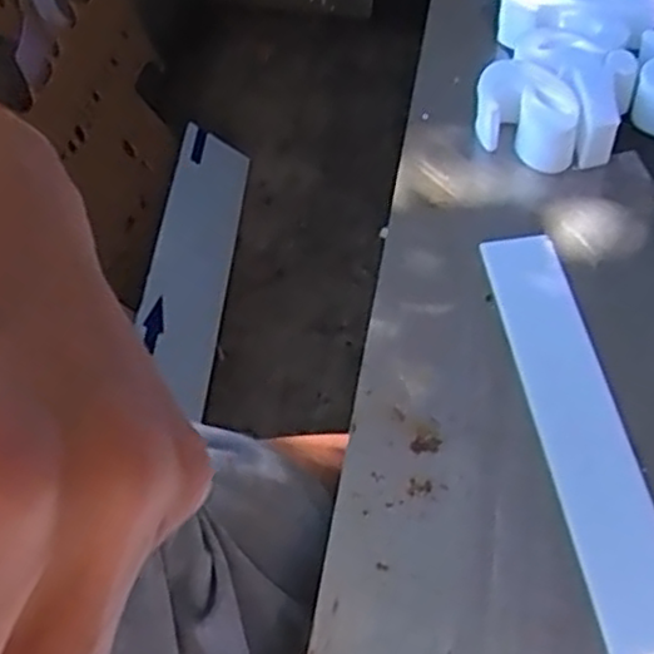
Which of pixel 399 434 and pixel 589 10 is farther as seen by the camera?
pixel 589 10

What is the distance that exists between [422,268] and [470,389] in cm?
11.7

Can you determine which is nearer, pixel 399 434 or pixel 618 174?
pixel 399 434

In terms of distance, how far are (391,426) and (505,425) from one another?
69 mm

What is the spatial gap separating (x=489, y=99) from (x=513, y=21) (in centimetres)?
12.7

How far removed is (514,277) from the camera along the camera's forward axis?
0.582 meters

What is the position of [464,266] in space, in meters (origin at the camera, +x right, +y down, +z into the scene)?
(0.098, -0.043, 0.597)

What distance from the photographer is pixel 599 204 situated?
0.625 m

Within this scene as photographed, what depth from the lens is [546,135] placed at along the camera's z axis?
2.045 feet

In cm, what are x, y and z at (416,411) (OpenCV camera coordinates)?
(5.6, 5.3, 51.7)

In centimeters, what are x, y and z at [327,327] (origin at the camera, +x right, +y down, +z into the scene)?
(0.2, 0.2, 159.6)

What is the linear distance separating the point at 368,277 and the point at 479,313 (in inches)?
41.84

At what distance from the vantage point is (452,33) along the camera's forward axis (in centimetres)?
76.6

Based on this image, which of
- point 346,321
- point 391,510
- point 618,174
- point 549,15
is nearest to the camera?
point 391,510

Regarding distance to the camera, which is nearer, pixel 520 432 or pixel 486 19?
pixel 520 432

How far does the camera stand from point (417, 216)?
0.631 meters

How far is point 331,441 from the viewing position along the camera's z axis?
0.579 metres

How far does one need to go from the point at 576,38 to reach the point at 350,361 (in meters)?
0.922

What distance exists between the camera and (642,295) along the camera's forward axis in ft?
1.869

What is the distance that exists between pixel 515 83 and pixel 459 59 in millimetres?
105

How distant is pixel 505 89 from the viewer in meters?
0.650

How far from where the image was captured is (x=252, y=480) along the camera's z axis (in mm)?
497

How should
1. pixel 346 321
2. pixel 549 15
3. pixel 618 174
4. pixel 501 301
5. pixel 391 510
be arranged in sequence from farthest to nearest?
pixel 346 321
pixel 549 15
pixel 618 174
pixel 501 301
pixel 391 510
